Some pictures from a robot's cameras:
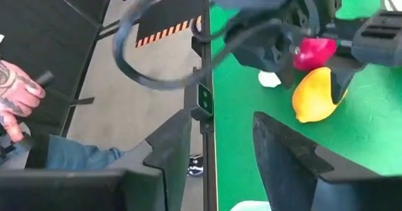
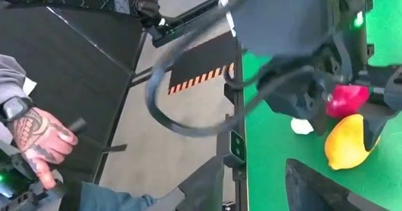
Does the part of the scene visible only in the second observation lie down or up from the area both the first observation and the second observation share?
up

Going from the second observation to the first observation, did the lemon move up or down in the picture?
up

